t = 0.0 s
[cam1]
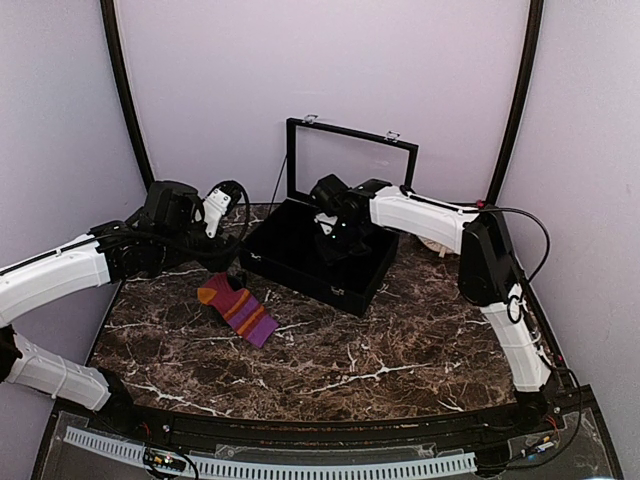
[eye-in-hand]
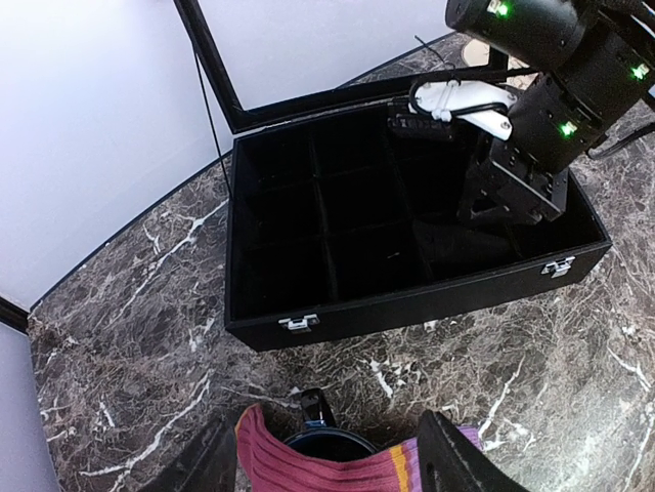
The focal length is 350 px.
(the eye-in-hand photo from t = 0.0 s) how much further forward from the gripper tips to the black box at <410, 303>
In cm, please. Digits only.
17.0

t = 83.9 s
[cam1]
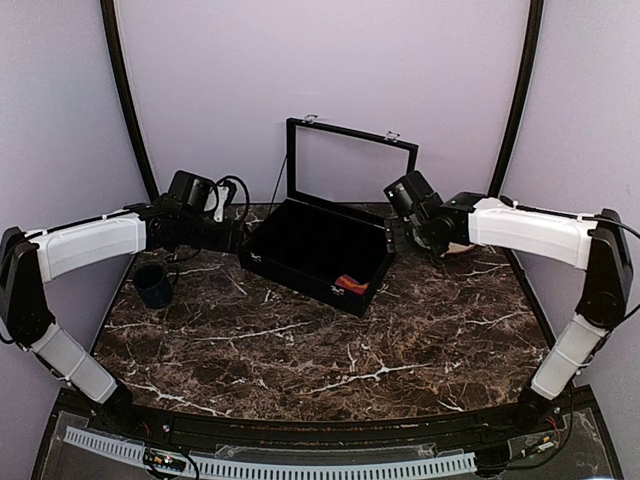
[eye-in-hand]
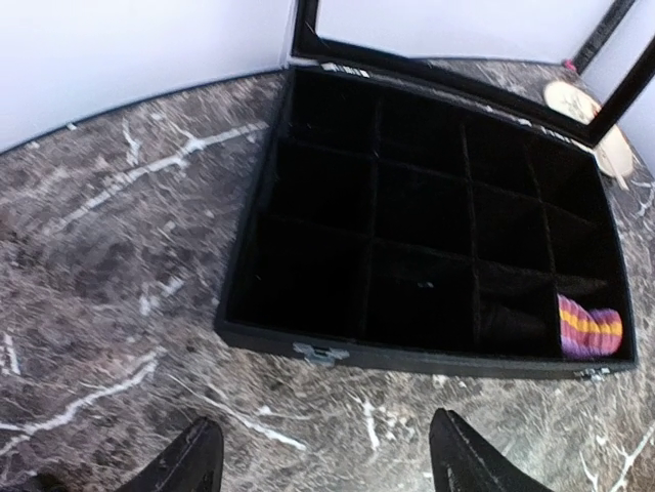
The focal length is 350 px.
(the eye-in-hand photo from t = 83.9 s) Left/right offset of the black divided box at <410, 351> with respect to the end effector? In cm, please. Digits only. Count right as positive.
5.2

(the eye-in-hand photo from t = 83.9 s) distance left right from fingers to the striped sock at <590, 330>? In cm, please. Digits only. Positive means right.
24.2

